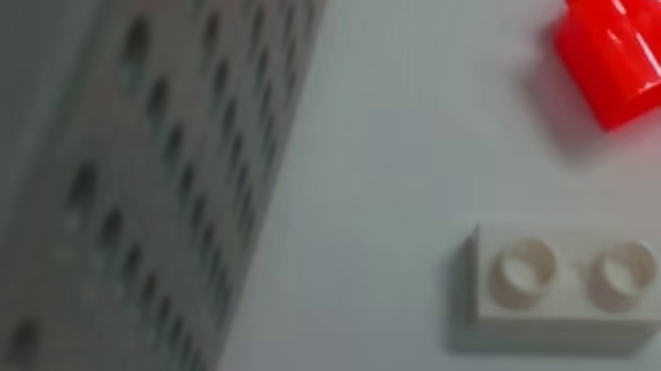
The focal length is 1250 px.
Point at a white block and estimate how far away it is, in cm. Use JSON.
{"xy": [589, 285], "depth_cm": 19.7}
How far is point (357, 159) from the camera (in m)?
0.21
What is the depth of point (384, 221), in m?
0.21
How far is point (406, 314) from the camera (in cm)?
20.2
